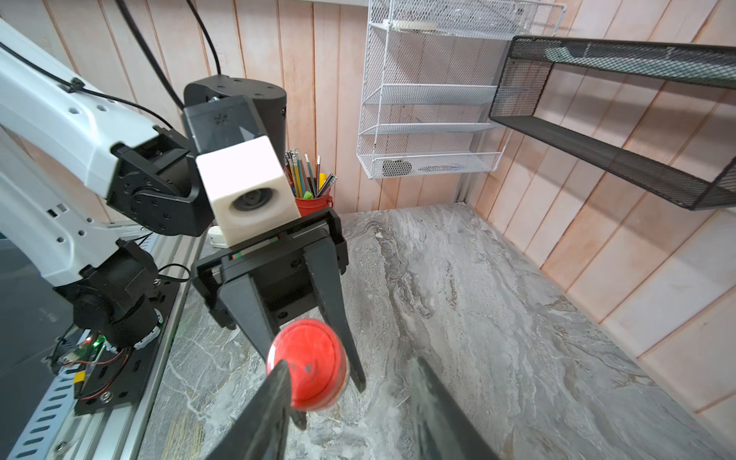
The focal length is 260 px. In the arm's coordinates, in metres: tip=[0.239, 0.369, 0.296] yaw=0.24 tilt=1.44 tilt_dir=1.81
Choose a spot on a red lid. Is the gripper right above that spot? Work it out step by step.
Red lid: pixel (308, 344)
Going straight down, the gripper lands: below the picture
Gap right in the picture ≈ -0.020 m
Gap up in the picture ≈ 0.016 m
Picture right, in the arm's axes = (cos(yaw), sin(yaw)) = (cos(0.24), sin(0.24)) = (0.971, 0.238)
Picture up, in the arm's axes = (-sin(yaw), cos(yaw)) = (-0.238, 0.971)
Move = gap right × picture right + gap up × picture up = -0.020 × (0.971, 0.238) + 0.016 × (-0.238, 0.971) = (-0.023, 0.011) m
Target = tip + move = (0.239, 0.369) + (-0.023, 0.011) = (0.216, 0.380) m
Length of the move = √((-0.023)² + 0.011²) = 0.025 m
Lined up (within 0.02 m)? 0.025 ≥ 0.02, so no
